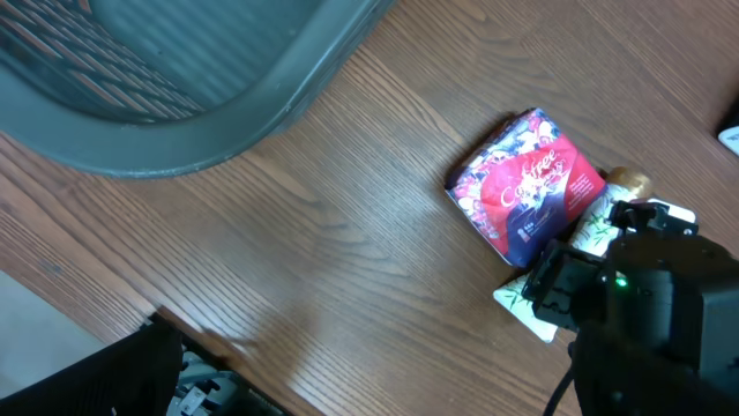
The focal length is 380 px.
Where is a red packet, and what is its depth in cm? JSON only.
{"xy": [527, 184], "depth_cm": 37.6}
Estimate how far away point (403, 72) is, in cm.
41.7
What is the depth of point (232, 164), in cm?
40.1
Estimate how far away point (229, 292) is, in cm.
40.6
